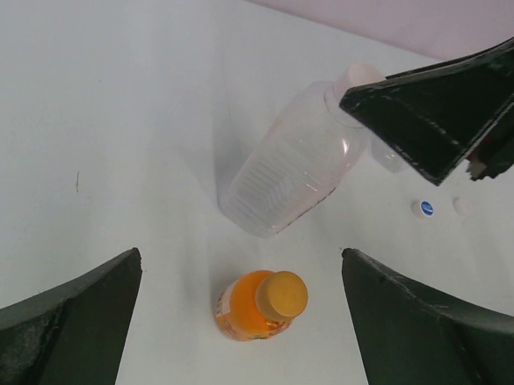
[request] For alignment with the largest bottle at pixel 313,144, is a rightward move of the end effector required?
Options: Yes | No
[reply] Yes
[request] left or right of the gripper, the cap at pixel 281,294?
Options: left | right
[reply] right
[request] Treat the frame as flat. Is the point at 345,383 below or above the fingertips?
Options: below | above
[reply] below
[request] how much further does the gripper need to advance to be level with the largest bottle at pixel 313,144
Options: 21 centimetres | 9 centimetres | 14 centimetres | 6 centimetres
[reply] 14 centimetres
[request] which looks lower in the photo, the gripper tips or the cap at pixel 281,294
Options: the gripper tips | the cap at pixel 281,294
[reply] the cap at pixel 281,294
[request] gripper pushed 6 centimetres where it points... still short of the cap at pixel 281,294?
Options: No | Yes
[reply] No
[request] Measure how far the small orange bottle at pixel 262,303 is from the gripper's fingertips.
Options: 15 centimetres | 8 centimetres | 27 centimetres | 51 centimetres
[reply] 15 centimetres
